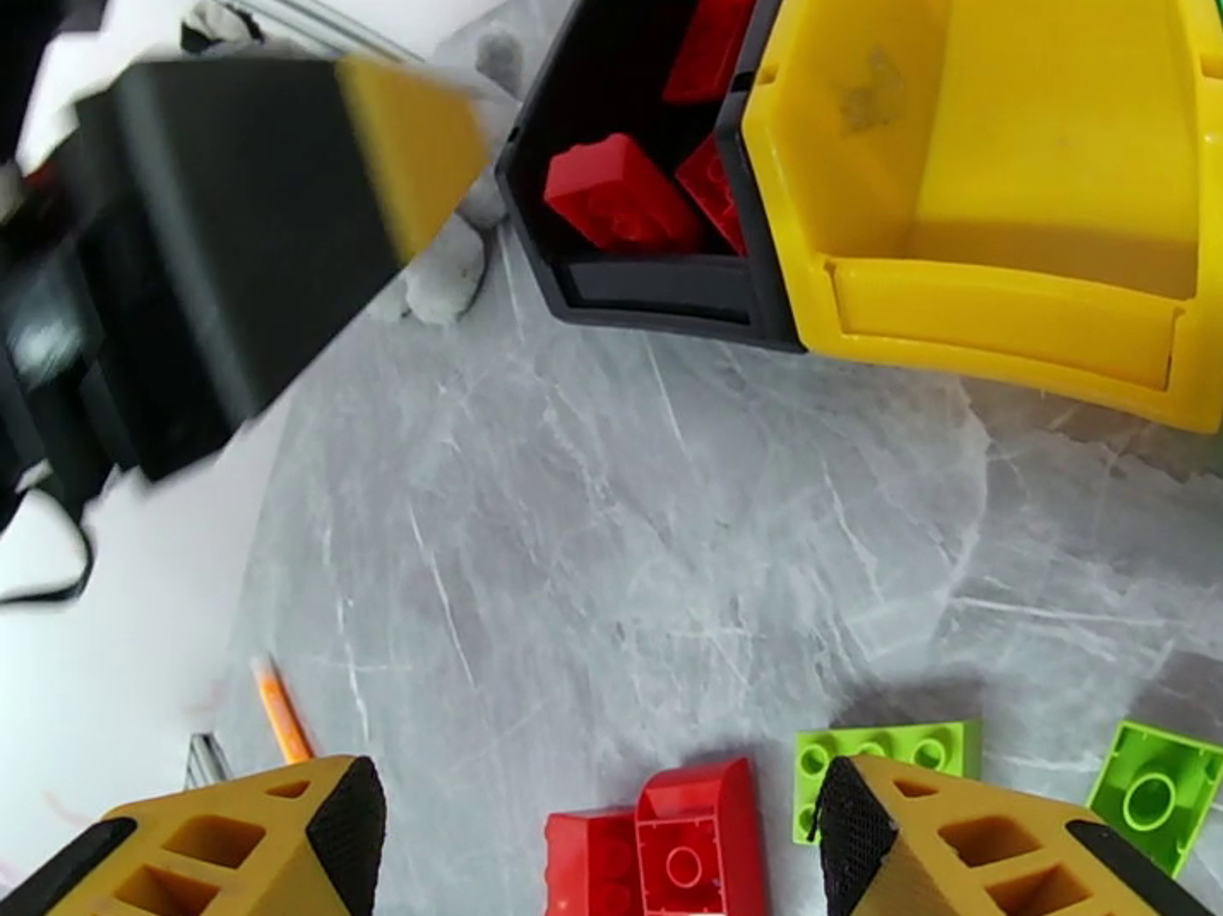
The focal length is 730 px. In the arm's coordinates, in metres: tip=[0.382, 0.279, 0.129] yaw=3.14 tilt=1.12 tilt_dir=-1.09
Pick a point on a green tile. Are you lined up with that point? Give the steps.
Green tile: at (939, 745)
Where the gripper would land, going straight down: (913, 751)
Offset right in the picture ≈ 0.015 m
Offset up in the picture ≈ 0.001 m
Picture right, in the arm's axes = (cos(yaw), sin(yaw)) = (cos(3.14), sin(3.14)) = (-1.000, 0.002)
Picture up, in the arm's axes = (-sin(yaw), cos(yaw)) = (-0.002, -1.000)
Move = offset right × picture right + offset up × picture up = 0.015 × (-1.000, 0.002) + 0.001 × (-0.002, -1.000) = (-0.015, -0.001) m
Goal = tip + move = (0.382, 0.279) + (-0.015, -0.001) = (0.367, 0.278) m
Distance to move = √((-0.015)² + (-0.001)²) = 0.015 m
Lined up (within 0.02 m)? 0.015 < 0.02, so yes
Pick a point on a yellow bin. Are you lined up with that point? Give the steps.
Yellow bin: at (992, 127)
Where the gripper would land, going straight down: (913, 751)
Offset right in the picture ≈ 0.072 m
Offset up in the picture ≈ 0.177 m
Picture right, in the arm's axes = (cos(yaw), sin(yaw)) = (cos(3.14), sin(3.14)) = (-1.000, 0.002)
Picture up, in the arm's axes = (-sin(yaw), cos(yaw)) = (-0.002, -1.000)
Move = offset right × picture right + offset up × picture up = 0.072 × (-1.000, 0.002) + 0.177 × (-0.002, -1.000) = (-0.072, -0.177) m
Goal = tip + move = (0.382, 0.279) + (-0.072, -0.177) = (0.310, 0.102) m
Distance to move = √((-0.072)² + (-0.177)²) = 0.191 m
Lined up (within 0.02 m)? 0.191 ≥ 0.02, so no
